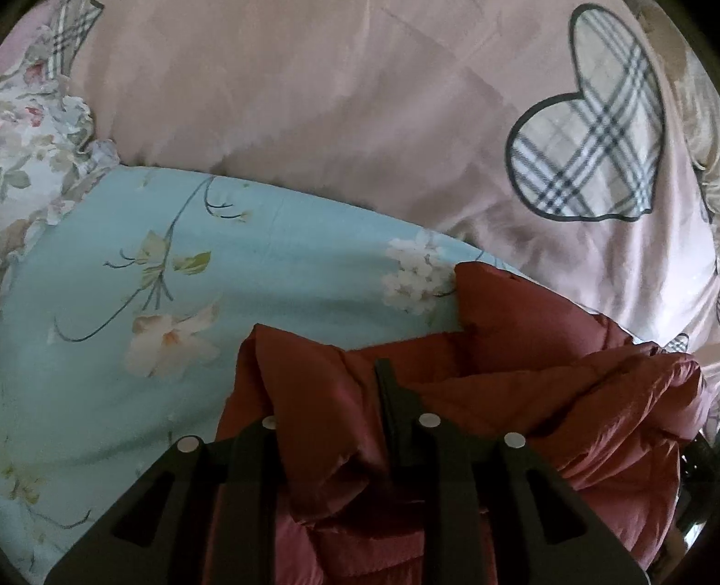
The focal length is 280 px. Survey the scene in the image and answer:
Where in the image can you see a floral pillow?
(29,144)

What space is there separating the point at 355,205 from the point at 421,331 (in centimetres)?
11.2

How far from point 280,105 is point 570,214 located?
0.827 ft

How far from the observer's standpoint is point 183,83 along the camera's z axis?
147 millimetres

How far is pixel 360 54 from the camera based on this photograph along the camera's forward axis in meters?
0.133

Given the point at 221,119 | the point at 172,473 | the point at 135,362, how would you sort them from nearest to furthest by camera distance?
the point at 172,473 → the point at 135,362 → the point at 221,119

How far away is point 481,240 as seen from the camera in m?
0.237

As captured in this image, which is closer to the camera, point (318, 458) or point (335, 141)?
point (318, 458)

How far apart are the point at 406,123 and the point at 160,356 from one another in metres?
0.225

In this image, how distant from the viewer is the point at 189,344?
158 millimetres

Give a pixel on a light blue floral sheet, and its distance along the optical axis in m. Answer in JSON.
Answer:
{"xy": [130, 278], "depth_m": 0.161}

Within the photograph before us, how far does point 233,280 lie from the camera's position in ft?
0.597

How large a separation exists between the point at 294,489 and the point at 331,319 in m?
0.128

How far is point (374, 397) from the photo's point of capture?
9.6cm

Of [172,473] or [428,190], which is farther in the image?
[428,190]

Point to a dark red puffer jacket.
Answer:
(521, 388)

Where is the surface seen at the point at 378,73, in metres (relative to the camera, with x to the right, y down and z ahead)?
(0.014, -0.140, 0.142)

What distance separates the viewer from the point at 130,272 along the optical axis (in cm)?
16.2

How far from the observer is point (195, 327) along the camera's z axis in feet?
0.536

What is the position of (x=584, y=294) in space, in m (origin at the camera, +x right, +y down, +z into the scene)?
(0.276, 0.002, 0.268)
